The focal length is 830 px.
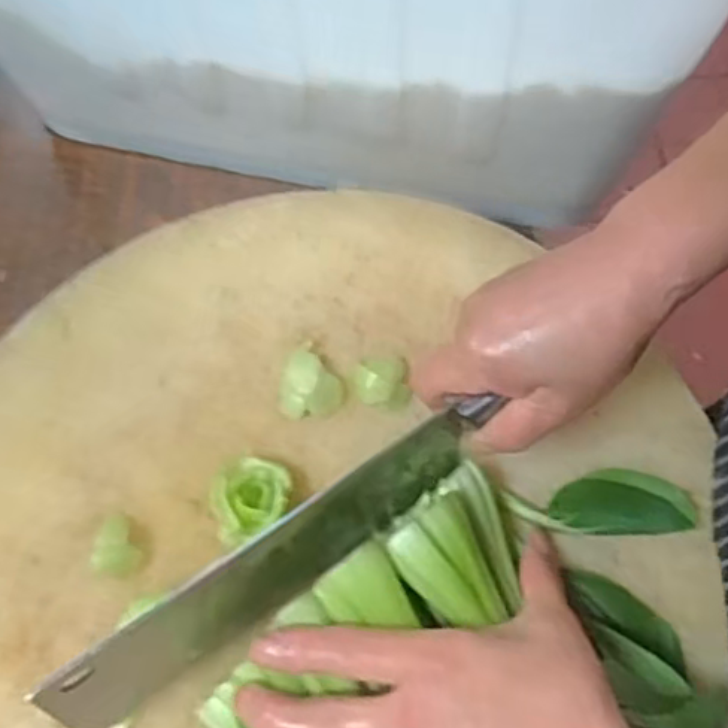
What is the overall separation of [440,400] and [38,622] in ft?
0.683

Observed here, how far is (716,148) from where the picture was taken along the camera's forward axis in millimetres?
334

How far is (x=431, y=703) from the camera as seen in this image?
1.139 feet

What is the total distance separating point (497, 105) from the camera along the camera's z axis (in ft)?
1.444

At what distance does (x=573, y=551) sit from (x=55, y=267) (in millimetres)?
374

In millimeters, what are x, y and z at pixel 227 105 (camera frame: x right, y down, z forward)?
(-85, -162, 506)

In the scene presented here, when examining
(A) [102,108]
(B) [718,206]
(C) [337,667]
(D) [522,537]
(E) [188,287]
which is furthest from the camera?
(A) [102,108]

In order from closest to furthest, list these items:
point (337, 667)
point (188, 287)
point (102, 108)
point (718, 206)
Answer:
point (718, 206)
point (337, 667)
point (188, 287)
point (102, 108)

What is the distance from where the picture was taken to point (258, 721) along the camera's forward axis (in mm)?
372

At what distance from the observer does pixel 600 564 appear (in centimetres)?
41.5

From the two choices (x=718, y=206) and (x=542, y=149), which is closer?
(x=718, y=206)

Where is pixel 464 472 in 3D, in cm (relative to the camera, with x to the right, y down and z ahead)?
(4.8, 4.7, 40.5)

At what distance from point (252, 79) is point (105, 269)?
0.443 feet

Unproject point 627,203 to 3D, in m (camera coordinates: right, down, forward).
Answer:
(0.111, -0.067, 0.338)

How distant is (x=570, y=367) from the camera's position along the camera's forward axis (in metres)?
0.340

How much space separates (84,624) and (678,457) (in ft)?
0.946

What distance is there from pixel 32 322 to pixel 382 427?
0.630 ft

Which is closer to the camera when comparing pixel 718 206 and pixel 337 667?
pixel 718 206

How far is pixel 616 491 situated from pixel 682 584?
4.8 cm

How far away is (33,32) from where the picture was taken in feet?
1.558

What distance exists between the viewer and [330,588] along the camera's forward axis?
0.374m

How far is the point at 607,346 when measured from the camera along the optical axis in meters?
0.337

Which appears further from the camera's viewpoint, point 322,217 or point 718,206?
point 322,217
